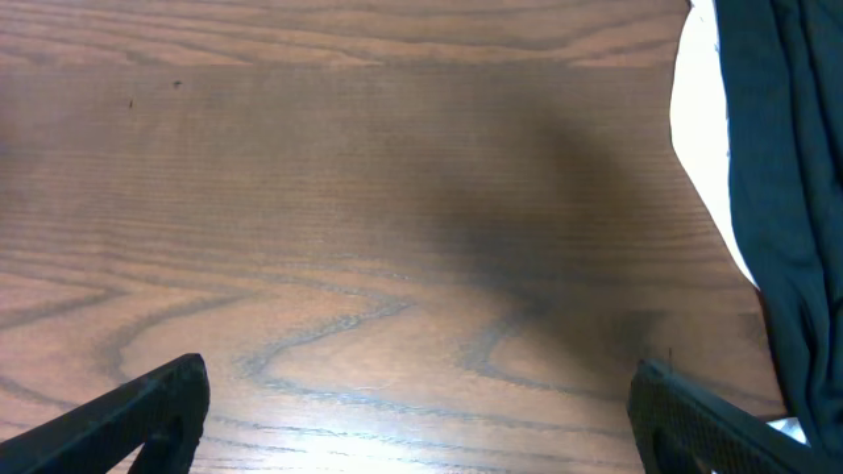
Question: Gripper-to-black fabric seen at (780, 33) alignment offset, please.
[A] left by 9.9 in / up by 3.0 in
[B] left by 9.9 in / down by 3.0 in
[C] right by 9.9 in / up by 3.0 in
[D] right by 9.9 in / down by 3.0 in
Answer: C

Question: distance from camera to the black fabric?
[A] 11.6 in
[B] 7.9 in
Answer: A

